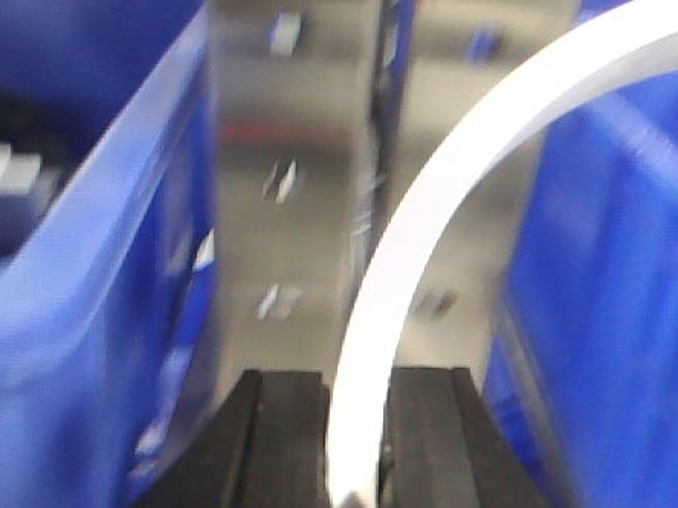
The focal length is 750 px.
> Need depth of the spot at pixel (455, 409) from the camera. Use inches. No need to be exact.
4 inches
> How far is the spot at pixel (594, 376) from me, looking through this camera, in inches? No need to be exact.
14 inches
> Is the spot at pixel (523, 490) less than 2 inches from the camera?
no
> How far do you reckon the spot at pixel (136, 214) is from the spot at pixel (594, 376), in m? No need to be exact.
0.25 meters
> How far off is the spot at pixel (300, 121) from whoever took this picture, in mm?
226 millimeters
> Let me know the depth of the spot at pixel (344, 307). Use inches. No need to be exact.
11 inches
